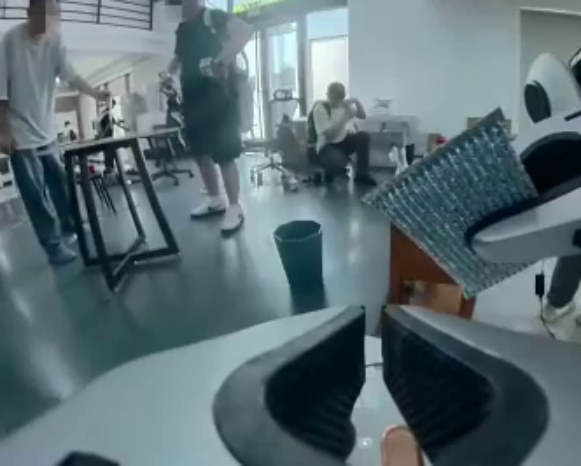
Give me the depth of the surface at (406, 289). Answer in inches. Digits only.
46.4
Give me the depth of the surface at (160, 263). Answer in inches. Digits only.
72.2
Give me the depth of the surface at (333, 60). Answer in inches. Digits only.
144.9
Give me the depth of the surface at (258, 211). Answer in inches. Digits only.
102.7
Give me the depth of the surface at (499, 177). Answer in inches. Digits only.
4.2
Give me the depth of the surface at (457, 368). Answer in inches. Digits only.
2.4
